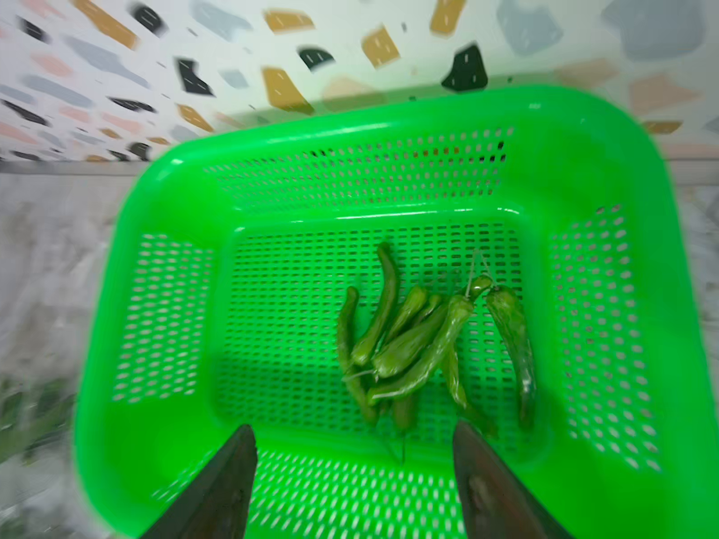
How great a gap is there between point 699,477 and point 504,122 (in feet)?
0.622

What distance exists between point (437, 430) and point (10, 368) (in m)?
0.530

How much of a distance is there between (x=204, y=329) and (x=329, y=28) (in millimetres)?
267

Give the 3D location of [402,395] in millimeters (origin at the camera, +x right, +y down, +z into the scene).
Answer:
(32, 88, 230)

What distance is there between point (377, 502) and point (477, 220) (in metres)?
0.218

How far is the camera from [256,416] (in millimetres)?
281

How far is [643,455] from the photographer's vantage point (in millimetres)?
158

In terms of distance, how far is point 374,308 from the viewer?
273 millimetres

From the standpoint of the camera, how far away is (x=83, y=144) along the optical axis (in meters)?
0.405

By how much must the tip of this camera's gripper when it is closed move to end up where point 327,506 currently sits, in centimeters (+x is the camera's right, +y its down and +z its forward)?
(-2.2, 10.7, 12.0)

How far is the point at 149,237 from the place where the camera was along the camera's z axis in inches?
10.14

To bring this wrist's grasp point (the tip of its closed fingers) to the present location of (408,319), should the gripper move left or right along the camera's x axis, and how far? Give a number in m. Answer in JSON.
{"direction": "right", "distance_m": 0.040}

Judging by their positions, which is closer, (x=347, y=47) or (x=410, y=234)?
(x=347, y=47)

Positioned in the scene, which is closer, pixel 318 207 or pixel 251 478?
pixel 251 478

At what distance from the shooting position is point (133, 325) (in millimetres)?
245

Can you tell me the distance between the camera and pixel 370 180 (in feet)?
0.831

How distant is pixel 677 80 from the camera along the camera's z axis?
193 millimetres

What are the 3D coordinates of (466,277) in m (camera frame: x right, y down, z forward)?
(0.090, 0.006, 0.256)

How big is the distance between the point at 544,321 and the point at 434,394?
10.0cm

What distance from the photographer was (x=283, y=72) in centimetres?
23.9

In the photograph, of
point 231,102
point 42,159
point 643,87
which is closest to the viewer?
point 643,87

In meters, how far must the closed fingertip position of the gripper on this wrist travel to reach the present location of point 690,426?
0.158

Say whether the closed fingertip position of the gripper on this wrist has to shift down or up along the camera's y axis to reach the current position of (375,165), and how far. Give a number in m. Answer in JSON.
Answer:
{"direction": "up", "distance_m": 0.126}

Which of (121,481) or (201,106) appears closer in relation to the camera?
(121,481)

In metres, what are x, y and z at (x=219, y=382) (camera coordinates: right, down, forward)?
(-0.139, 0.104, 0.297)

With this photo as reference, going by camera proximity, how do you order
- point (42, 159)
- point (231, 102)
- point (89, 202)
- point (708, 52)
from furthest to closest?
point (42, 159)
point (89, 202)
point (231, 102)
point (708, 52)

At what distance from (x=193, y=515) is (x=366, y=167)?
0.221 m
